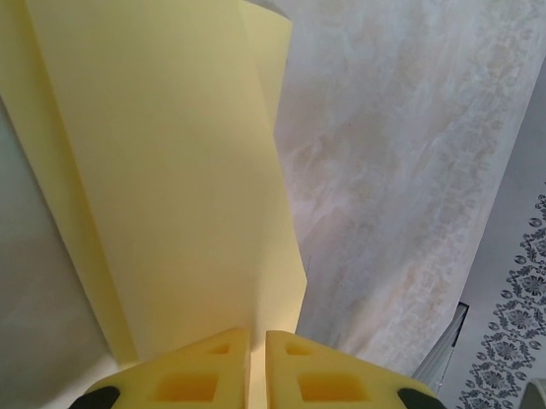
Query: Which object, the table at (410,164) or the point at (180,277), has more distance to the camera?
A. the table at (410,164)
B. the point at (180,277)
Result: A
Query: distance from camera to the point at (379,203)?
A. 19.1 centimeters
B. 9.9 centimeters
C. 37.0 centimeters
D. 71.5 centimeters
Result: A
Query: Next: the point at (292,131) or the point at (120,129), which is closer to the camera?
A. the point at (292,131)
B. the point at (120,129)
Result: B
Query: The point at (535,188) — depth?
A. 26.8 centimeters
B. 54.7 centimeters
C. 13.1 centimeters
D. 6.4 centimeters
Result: B
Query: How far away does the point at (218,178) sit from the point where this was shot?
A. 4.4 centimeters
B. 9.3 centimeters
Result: B
